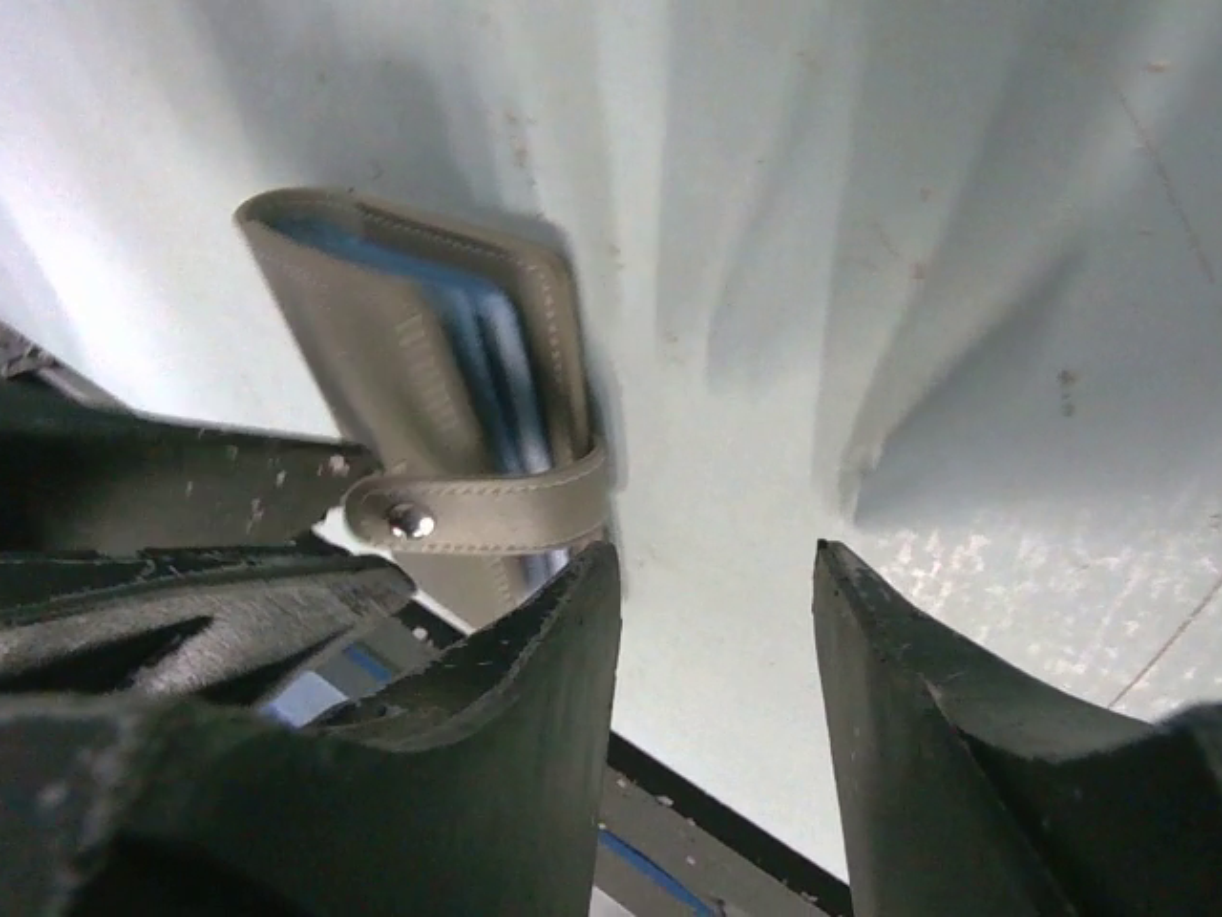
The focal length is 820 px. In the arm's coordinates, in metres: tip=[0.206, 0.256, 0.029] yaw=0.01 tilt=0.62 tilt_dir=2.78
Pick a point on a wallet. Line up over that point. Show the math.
Wallet: at (428, 304)
Going straight down, the gripper lands at: (766, 503)
Error right in the picture ≈ -0.062 m
Error up in the picture ≈ 0.035 m
Picture right, in the arm's axes = (cos(yaw), sin(yaw)) = (cos(0.01), sin(0.01)) = (1.000, 0.010)
Picture up, in the arm's axes = (-sin(yaw), cos(yaw)) = (-0.010, 1.000)
Move = error right × picture right + error up × picture up = -0.062 × (1.000, 0.010) + 0.035 × (-0.010, 1.000) = (-0.062, 0.034) m
New position = tip + move = (0.206, 0.256) + (-0.062, 0.034) = (0.144, 0.290) m
Length of the move = √((-0.062)² + 0.034²) = 0.071 m
Already lined up (within 0.02 m)? 0.071 ≥ 0.02, so no
